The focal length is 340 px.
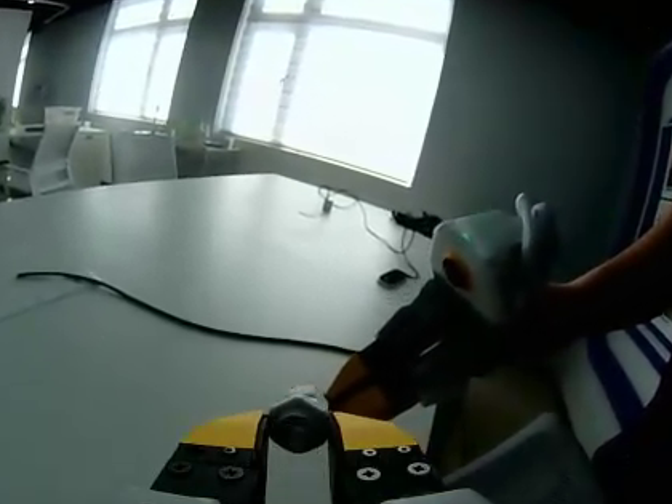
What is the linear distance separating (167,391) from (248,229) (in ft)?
2.21

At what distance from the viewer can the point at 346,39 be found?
2.23 meters

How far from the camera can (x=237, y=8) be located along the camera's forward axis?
2.48m

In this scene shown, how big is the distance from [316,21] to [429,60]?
38.75 inches

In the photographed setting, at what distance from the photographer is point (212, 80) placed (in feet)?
8.87

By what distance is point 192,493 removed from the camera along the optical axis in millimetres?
56

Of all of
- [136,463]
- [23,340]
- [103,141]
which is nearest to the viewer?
[136,463]

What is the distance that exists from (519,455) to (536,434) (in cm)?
2.7

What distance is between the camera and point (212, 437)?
0.08 m

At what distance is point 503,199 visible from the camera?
1.98 metres

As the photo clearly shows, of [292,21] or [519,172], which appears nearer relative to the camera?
[519,172]

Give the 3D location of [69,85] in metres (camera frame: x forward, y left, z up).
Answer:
(3.480, 3.946, 2.630)

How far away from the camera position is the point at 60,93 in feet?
11.75

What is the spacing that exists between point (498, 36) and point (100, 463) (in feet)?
8.56

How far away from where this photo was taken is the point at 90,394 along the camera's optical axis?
28.1cm

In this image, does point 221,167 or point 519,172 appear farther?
point 221,167

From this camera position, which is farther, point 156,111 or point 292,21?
point 156,111

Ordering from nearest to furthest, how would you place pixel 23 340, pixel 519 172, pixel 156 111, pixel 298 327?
pixel 23 340, pixel 298 327, pixel 519 172, pixel 156 111

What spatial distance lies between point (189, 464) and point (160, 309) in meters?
0.48

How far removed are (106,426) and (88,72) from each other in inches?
204.31

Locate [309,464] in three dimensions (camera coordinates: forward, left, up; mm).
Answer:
(307, 22, -225)

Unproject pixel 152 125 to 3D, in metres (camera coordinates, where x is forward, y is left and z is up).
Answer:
(3.038, 1.911, 1.378)

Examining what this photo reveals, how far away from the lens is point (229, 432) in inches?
3.43
